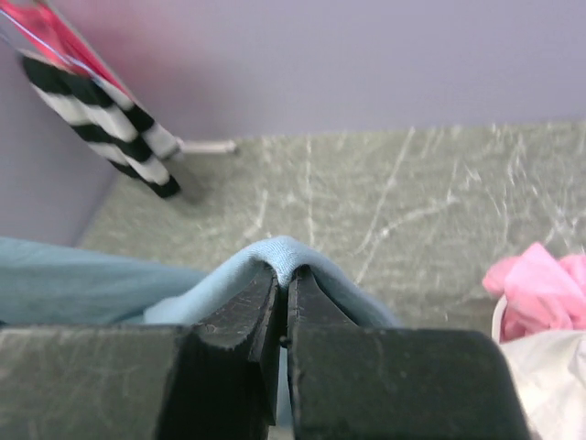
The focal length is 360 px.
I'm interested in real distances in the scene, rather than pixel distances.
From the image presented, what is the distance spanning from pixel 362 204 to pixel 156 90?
572mm

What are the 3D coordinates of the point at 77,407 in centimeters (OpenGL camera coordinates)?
(-1.9, -1.6, -3.0)

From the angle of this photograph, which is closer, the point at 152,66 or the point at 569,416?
the point at 569,416

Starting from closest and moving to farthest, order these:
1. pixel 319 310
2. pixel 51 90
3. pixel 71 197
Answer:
pixel 319 310
pixel 51 90
pixel 71 197

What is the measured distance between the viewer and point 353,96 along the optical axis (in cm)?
76.4

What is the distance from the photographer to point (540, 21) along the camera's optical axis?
568mm

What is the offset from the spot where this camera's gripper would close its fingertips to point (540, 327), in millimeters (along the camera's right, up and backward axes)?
(286, -109, -267)

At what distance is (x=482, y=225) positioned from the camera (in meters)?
0.629

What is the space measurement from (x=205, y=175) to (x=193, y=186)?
0.132ft

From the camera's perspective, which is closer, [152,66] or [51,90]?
[51,90]

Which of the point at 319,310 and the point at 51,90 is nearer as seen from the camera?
the point at 319,310

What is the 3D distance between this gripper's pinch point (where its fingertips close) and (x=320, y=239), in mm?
558

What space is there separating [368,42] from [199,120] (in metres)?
0.475

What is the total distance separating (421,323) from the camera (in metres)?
0.569

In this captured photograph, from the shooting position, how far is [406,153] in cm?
76.2

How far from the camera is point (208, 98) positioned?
85.8 cm

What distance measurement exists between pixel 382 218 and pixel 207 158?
49.2 cm

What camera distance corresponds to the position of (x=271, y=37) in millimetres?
691

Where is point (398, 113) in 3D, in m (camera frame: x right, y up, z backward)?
(0.212, 0.226, -0.775)

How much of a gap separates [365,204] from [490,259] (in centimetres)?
24.4

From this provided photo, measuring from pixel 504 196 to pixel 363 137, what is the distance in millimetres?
321

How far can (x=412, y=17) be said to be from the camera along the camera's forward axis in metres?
0.604

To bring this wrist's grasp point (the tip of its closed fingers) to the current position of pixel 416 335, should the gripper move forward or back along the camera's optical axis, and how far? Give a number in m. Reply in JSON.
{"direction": "back", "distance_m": 0.116}

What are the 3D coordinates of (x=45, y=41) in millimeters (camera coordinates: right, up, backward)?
(-444, 307, -620)

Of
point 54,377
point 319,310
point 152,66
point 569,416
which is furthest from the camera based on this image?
point 152,66

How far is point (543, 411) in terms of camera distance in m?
0.351

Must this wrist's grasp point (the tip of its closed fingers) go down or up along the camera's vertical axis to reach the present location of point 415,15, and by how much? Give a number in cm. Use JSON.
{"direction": "up", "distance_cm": 36.0}
